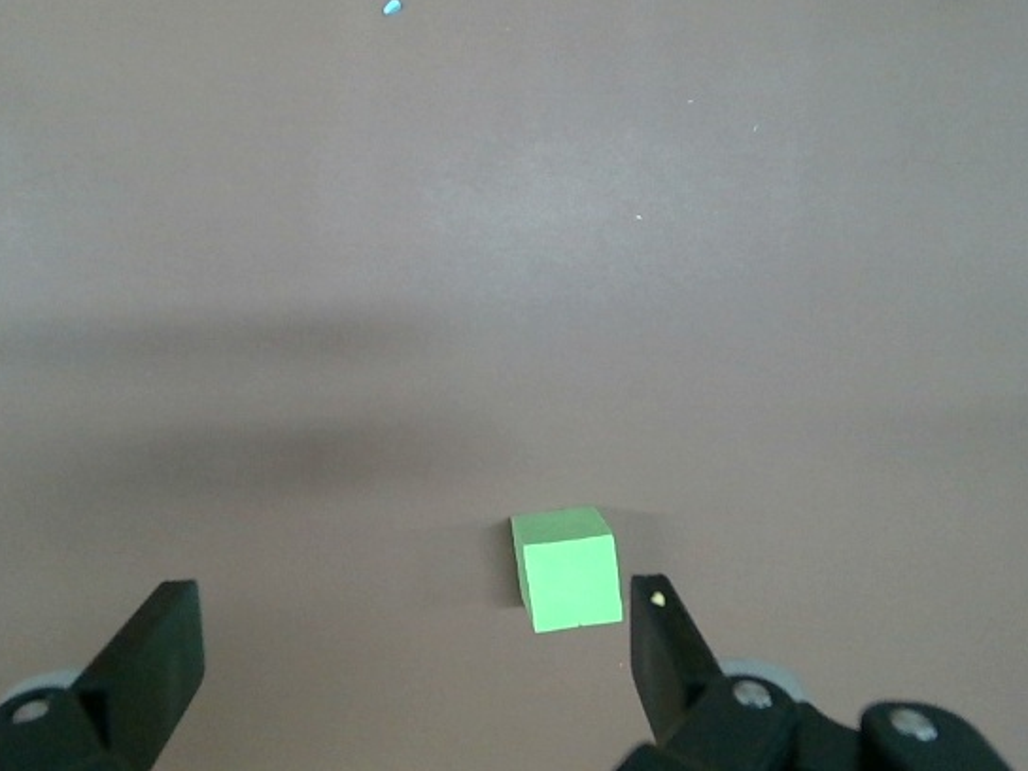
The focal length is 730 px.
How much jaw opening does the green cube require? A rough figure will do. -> 6 cm
